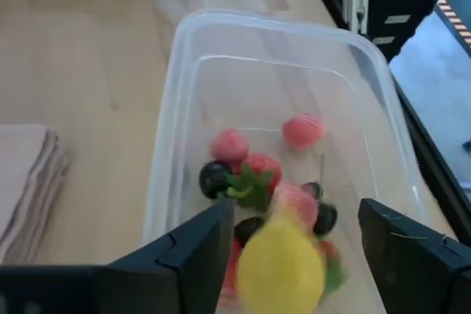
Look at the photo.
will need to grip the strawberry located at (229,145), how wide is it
Just about 2.3 cm.
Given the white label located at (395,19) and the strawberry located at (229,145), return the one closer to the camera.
Going with the strawberry.
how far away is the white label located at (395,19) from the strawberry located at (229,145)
That's roughly 41.6 cm.
